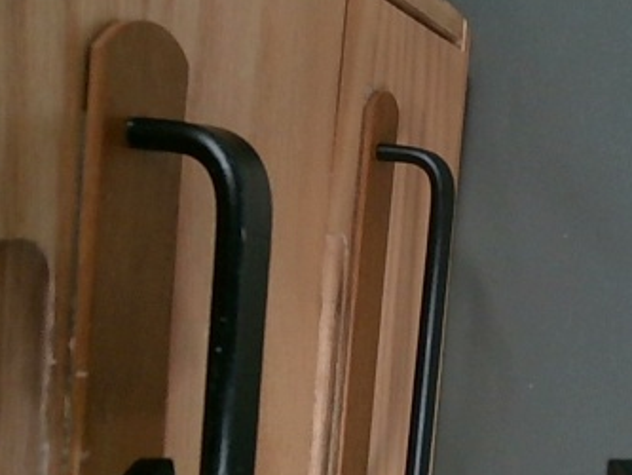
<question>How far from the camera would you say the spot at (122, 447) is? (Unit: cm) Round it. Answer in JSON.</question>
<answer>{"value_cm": 18}</answer>
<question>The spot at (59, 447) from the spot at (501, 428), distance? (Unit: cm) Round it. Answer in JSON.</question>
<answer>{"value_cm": 31}</answer>
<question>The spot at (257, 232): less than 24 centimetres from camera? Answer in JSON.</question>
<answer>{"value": true}</answer>
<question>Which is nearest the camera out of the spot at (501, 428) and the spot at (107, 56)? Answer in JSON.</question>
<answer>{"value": "spot at (107, 56)"}</answer>
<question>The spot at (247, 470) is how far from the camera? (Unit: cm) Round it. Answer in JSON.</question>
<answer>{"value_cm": 17}</answer>
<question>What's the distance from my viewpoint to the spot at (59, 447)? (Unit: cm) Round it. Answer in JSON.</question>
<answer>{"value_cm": 17}</answer>
